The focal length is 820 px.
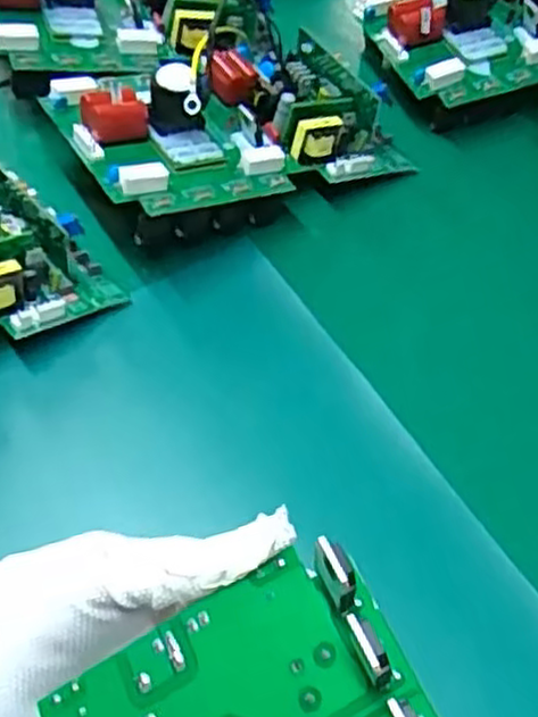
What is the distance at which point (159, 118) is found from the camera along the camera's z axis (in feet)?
1.388

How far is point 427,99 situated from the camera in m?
0.481

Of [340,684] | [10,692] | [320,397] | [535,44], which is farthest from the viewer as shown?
[535,44]

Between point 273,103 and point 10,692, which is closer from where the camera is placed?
point 10,692

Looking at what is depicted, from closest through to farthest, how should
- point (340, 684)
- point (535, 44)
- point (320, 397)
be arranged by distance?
point (340, 684) < point (320, 397) < point (535, 44)

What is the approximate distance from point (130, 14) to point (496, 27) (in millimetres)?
226

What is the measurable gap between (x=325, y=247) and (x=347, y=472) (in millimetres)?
160

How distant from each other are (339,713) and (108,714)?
69mm

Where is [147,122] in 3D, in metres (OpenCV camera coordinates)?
(-0.061, -0.119, 0.424)

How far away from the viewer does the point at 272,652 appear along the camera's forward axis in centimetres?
22.6

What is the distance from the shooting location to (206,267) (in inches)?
17.12

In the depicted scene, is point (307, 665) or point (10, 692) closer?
point (307, 665)

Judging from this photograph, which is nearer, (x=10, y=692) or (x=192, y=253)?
(x=10, y=692)

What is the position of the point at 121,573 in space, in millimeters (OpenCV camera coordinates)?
(-43, 63, 240)

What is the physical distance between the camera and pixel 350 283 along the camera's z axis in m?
0.481

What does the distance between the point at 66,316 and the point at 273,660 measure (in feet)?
0.746

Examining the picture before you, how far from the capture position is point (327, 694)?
216 mm

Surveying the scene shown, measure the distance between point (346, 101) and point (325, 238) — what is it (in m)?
0.076

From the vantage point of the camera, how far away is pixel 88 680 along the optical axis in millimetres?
241

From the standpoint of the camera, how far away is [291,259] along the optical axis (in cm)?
47.1

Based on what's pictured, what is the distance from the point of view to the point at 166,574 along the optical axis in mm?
238

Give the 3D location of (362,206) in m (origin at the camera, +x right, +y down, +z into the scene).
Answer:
(0.056, -0.090, 0.487)

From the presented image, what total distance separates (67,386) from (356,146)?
21.2cm
